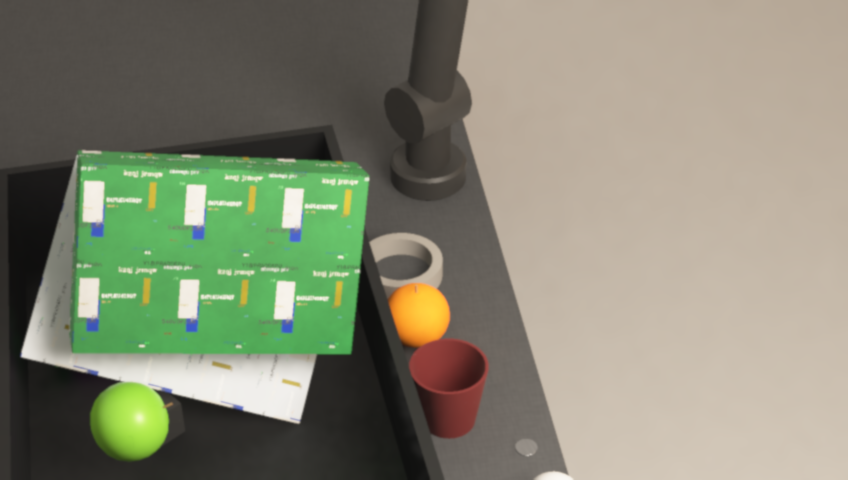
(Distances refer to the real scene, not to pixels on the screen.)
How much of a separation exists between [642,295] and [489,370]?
119.4 centimetres

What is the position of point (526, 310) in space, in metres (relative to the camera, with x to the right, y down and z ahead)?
(0.192, 0.132, 2.715)

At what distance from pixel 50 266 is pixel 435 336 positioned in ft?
1.390

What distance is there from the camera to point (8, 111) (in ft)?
6.569

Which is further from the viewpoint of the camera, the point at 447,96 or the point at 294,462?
the point at 447,96

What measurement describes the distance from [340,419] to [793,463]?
3.737 feet

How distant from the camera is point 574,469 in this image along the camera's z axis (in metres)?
2.409

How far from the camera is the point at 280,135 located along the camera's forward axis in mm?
1747

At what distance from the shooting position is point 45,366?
1.607 m

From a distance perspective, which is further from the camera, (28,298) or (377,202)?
(377,202)

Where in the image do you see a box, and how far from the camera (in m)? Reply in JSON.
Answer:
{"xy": [215, 254], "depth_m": 1.419}

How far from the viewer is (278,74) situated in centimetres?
207.2

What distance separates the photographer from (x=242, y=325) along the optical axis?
4.752ft

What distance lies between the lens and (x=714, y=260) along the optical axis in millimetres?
2825

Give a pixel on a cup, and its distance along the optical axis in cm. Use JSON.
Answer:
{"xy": [449, 375], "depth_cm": 154.8}

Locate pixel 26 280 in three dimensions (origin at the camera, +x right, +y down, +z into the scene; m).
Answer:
(-0.473, 0.048, 1.720)

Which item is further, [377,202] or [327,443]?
[377,202]

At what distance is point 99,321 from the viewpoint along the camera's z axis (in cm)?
140.6

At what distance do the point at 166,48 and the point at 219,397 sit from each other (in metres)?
0.781
